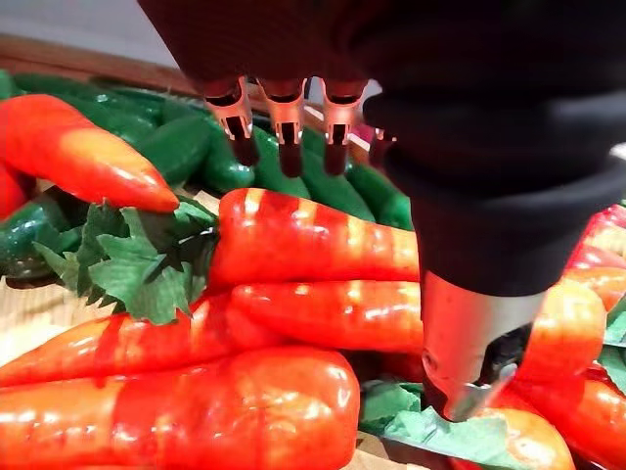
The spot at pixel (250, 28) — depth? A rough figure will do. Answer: That's 7 cm.
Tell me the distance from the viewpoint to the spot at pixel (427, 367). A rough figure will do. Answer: About 10 cm from the camera.
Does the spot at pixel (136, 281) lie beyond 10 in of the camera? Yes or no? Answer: No
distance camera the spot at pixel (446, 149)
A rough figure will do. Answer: Roughly 5 cm.
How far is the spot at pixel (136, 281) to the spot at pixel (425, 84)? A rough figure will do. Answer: Close to 12 cm.
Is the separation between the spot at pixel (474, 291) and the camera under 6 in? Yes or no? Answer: Yes
